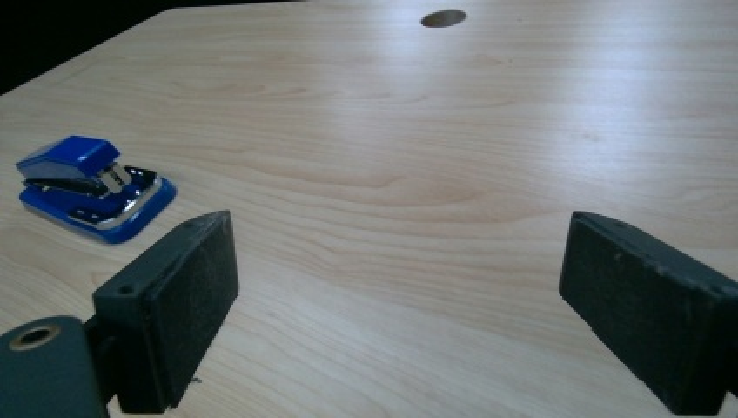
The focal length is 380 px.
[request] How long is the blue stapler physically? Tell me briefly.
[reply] Estimated 10.1 centimetres.
